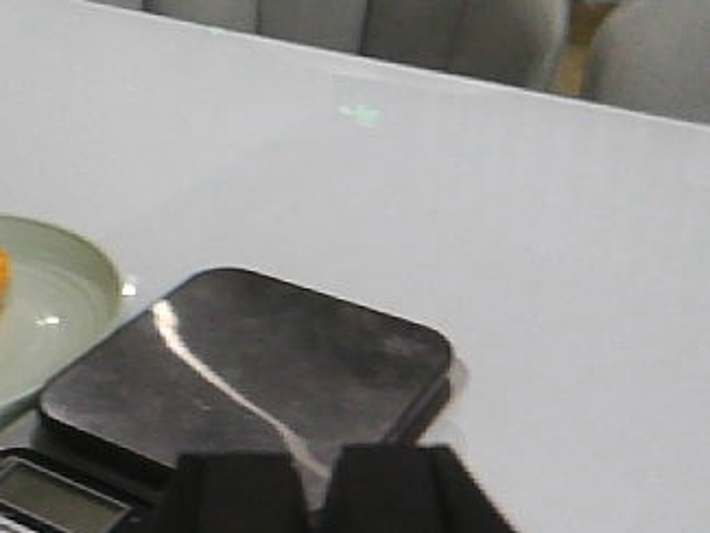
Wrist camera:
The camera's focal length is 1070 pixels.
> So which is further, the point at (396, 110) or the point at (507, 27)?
point at (507, 27)
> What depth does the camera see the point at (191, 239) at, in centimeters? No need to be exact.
63
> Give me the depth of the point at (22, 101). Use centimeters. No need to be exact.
82
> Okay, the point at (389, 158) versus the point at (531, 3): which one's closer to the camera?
point at (389, 158)
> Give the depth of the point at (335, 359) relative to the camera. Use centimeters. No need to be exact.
46
